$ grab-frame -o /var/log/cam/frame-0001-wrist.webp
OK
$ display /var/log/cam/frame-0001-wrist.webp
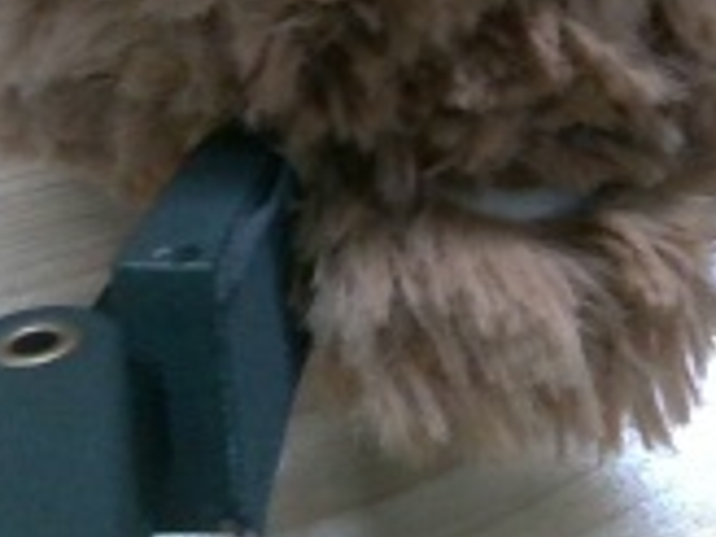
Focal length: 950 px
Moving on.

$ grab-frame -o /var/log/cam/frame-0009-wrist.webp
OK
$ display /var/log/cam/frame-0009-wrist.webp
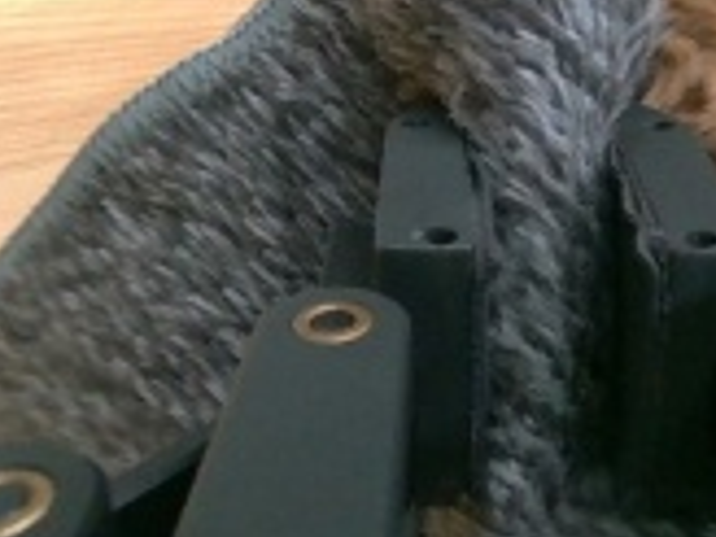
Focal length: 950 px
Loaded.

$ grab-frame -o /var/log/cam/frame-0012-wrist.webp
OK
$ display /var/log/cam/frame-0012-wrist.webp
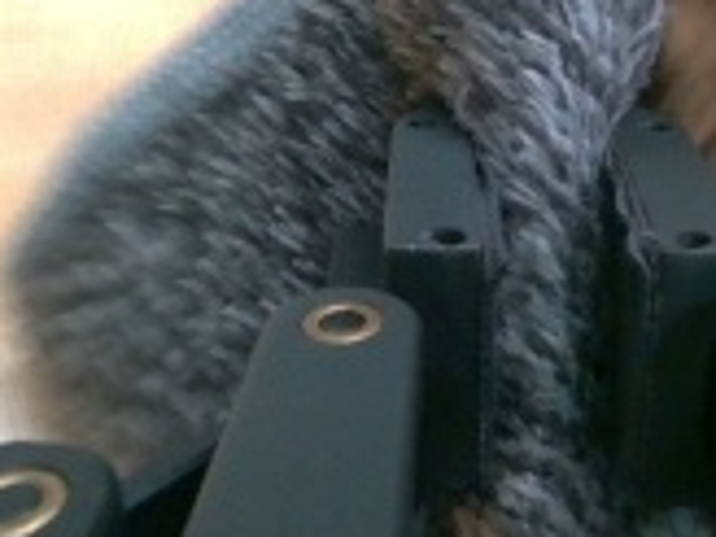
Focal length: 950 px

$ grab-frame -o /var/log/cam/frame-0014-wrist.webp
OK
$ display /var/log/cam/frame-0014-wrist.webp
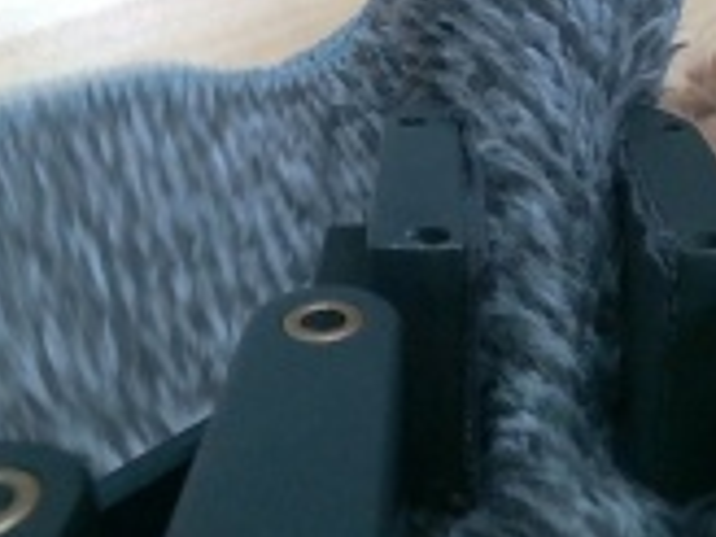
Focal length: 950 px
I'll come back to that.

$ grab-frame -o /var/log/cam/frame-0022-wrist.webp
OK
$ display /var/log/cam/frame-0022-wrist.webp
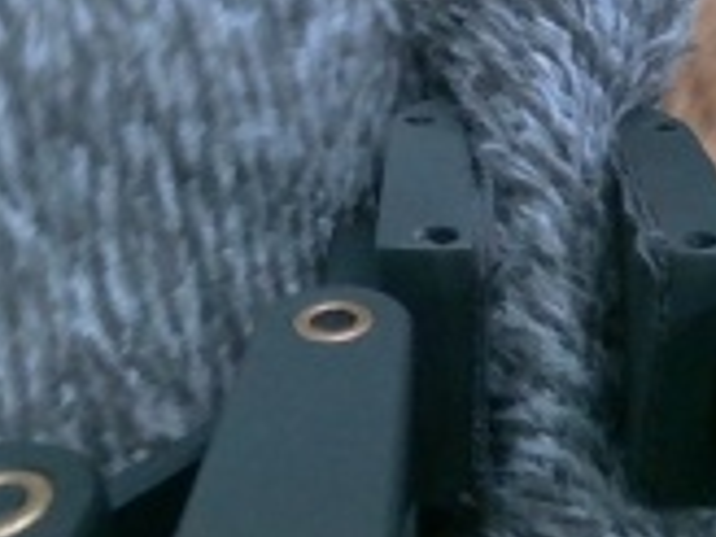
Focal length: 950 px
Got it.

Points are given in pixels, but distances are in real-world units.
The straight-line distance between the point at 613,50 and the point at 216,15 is 0.043 metres.
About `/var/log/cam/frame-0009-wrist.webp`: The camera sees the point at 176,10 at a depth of 0.215 metres.
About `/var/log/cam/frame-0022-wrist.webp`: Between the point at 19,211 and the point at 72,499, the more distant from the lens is the point at 19,211.
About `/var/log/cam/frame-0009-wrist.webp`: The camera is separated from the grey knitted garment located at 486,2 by 0.097 metres.
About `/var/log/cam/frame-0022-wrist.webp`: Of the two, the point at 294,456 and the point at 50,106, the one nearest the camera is the point at 294,456.
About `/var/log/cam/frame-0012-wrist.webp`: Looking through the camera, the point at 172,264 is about 0.120 metres away.
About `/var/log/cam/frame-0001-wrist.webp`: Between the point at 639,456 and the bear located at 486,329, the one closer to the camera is the bear located at 486,329.
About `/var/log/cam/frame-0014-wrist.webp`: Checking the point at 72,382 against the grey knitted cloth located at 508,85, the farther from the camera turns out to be the point at 72,382.
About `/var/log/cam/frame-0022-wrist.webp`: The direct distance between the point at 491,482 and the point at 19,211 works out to 0.055 metres.
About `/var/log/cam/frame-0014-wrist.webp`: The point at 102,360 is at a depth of 0.122 metres.
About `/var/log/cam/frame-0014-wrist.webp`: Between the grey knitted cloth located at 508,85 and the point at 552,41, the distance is 0.007 metres.
